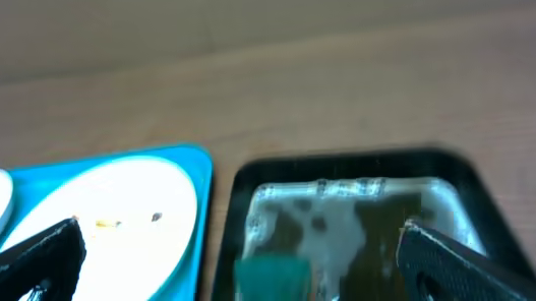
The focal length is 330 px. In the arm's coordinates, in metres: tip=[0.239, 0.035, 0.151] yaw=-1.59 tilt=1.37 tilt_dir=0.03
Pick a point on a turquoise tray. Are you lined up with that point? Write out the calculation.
Turquoise tray: pixel (40, 179)
Spot straight below the gripper: below the picture
Gap right in the picture ≈ -0.298 m
Gap up in the picture ≈ 0.227 m
Picture right, in the arm's axes = (cos(yaw), sin(yaw)) = (cos(-1.59), sin(-1.59)) = (-0.019, -1.000)
Picture up, in the arm's axes = (-sin(yaw), cos(yaw)) = (1.000, -0.019)
Move = gap right * picture right + gap up * picture up = -0.298 * (-0.019, -1.000) + 0.227 * (1.000, -0.019) = (0.233, 0.294) m
Target = tip + move = (0.239, 0.035) + (0.233, 0.294) = (0.472, 0.329) m
Length of the move = sqrt(0.233^2 + 0.294^2) = 0.375 m
Lined up (within 0.02 m)? 0.375 >= 0.02, so no
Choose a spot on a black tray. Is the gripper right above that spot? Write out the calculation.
Black tray: pixel (415, 163)
Spot straight below the gripper: below the picture
Gap right in the picture ≈ 0.119 m
Gap up in the picture ≈ 0.146 m
Picture right, in the arm's axes = (cos(yaw), sin(yaw)) = (cos(-1.59), sin(-1.59)) = (-0.019, -1.000)
Picture up, in the arm's axes = (-sin(yaw), cos(yaw)) = (1.000, -0.019)
Move = gap right * picture right + gap up * picture up = 0.119 * (-0.019, -1.000) + 0.146 * (1.000, -0.019) = (0.144, -0.122) m
Target = tip + move = (0.239, 0.035) + (0.144, -0.122) = (0.383, -0.087) m
Length of the move = sqrt(0.144^2 + (-0.122)^2) = 0.189 m
Lined up (within 0.02 m)? 0.189 >= 0.02, so no
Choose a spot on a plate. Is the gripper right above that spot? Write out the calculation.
Plate: pixel (130, 199)
Spot straight below the gripper: below the picture
Gap right in the picture ≈ -0.156 m
Gap up in the picture ≈ 0.170 m
Picture right, in the arm's axes = (cos(yaw), sin(yaw)) = (cos(-1.59), sin(-1.59)) = (-0.019, -1.000)
Picture up, in the arm's axes = (-sin(yaw), cos(yaw)) = (1.000, -0.019)
Move = gap right * picture right + gap up * picture up = -0.156 * (-0.019, -1.000) + 0.170 * (1.000, -0.019) = (0.173, 0.153) m
Target = tip + move = (0.239, 0.035) + (0.173, 0.153) = (0.412, 0.188) m
Length of the move = sqrt(0.173^2 + 0.153^2) = 0.231 m
Lined up (within 0.02 m)? 0.231 >= 0.02, so no
